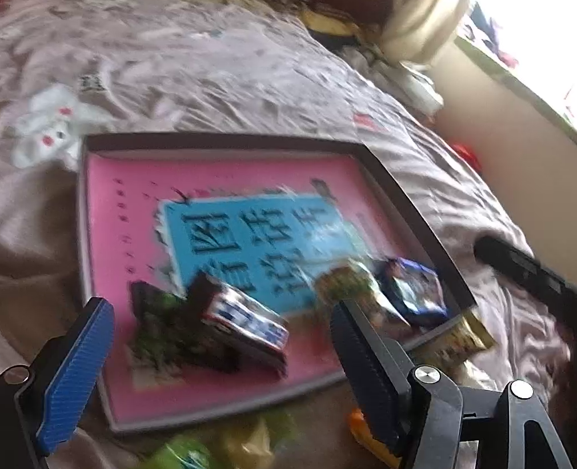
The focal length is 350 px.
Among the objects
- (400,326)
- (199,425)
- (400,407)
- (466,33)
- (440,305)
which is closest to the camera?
(400,407)

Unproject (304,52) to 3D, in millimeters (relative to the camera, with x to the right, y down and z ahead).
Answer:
(52, -433, 772)

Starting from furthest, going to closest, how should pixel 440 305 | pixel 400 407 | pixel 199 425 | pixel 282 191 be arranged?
pixel 282 191 → pixel 440 305 → pixel 199 425 → pixel 400 407

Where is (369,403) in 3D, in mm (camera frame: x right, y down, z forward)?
(23, 45, 86)

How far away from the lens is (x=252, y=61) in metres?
0.597

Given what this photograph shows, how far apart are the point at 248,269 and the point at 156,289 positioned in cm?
8.1

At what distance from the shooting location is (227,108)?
42.1cm

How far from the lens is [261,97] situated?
477 millimetres

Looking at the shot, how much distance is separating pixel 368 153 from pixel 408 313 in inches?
7.94

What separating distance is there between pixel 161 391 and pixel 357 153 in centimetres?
32.3

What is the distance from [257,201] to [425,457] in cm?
26.9

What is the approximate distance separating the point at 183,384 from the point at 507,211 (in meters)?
1.771

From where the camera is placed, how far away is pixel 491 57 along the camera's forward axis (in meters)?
1.444

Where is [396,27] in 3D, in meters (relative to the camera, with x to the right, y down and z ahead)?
(0.606, -1.042, 1.549)

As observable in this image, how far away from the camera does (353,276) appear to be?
0.249m

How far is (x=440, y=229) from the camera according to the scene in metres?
0.375

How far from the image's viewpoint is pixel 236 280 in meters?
0.248

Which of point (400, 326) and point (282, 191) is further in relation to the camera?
point (282, 191)

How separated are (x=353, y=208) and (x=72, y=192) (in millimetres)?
259

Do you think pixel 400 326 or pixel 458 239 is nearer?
pixel 400 326

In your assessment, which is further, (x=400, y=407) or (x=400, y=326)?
(x=400, y=326)

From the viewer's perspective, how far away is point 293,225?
0.306 metres

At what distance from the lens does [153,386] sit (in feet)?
0.579
